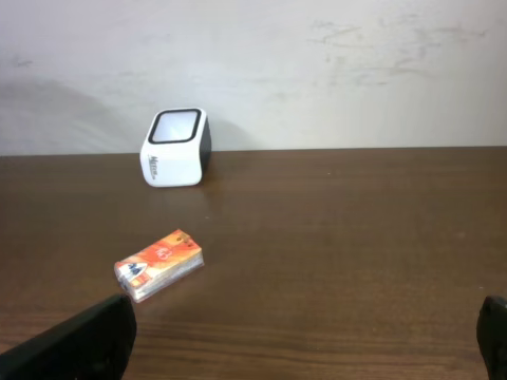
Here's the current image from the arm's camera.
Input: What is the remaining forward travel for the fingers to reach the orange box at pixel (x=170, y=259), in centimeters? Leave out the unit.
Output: 20.9
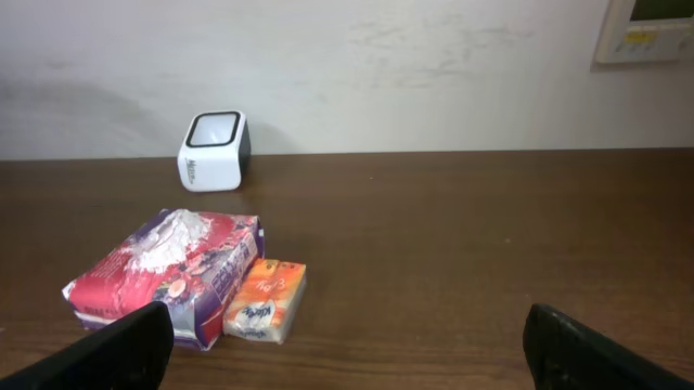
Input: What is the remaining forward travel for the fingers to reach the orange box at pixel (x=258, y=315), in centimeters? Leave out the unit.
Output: 14.6
